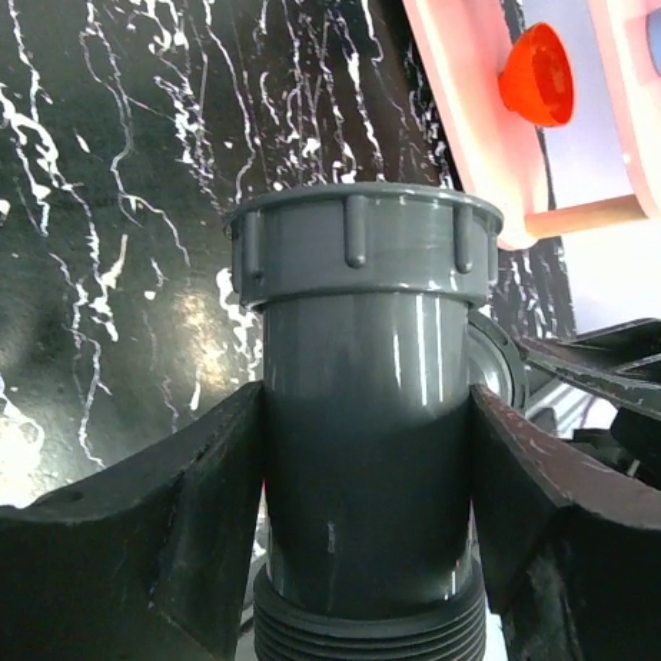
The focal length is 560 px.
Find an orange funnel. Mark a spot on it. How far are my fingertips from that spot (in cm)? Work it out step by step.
Where the fingertips would meet: pixel (365, 395), depth ≈ 14.9 cm
Orange funnel: pixel (537, 77), depth ≈ 61.8 cm
Ahead = object depth - fingertip depth = 61.8 - 14.9 = 46.9 cm
Right of the fingertips ≈ 18.6 cm
Down from the fingertips ≈ -29.3 cm
Straight-line distance = √(ahead² + right² + down²) = √(46.9² + 18.6² + (-29.3)²) = 58.3 cm
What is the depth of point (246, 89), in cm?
41.2
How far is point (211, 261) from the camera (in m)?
0.381
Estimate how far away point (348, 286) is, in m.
0.112
